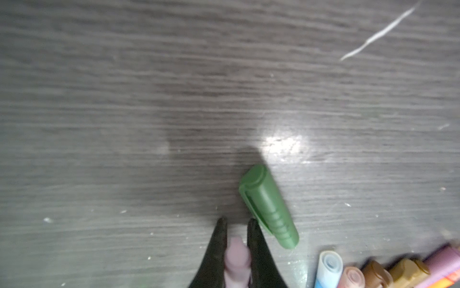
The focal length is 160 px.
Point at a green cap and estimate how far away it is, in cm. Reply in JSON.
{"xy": [259, 191], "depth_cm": 7.0}
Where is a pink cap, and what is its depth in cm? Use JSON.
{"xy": [237, 273], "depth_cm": 7.1}
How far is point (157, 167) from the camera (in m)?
0.07
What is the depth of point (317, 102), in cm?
6.3
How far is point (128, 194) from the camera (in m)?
0.08
